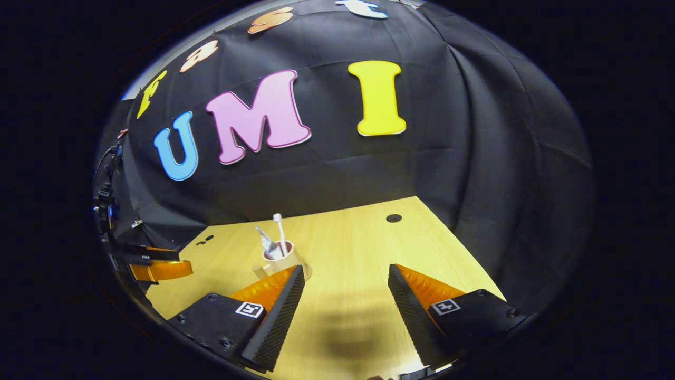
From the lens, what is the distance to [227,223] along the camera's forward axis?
732mm

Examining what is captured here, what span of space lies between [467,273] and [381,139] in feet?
1.660

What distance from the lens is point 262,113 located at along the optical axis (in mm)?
457

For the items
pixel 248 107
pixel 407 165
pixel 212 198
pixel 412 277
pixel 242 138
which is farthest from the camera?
pixel 212 198

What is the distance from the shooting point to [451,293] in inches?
2.90

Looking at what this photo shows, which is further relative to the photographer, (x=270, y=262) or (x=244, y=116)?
(x=244, y=116)

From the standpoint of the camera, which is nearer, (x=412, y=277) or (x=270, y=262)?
(x=412, y=277)

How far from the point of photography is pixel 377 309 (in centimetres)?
23.3

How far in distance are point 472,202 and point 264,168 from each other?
30.80 inches

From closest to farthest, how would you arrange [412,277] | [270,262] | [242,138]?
[412,277] → [270,262] → [242,138]

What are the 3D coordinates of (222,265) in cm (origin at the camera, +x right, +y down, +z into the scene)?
(-37.9, 26.2, 41.7)

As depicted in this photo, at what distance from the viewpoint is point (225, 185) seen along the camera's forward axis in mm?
595

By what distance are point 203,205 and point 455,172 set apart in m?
1.146

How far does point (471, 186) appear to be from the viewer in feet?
1.593

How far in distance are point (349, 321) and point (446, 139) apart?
2.198 feet

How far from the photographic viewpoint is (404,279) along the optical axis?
0.107 metres

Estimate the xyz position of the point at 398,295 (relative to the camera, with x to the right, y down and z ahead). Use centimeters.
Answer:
(4.5, 8.5, 10.0)

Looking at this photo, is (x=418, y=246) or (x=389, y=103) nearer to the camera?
(x=418, y=246)

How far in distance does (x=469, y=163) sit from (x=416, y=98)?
1.061 feet

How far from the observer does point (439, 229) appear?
421mm

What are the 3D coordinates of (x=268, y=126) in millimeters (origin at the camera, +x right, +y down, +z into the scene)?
(-229, -255, 485)

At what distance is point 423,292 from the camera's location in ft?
0.276

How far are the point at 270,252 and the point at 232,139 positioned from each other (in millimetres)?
461
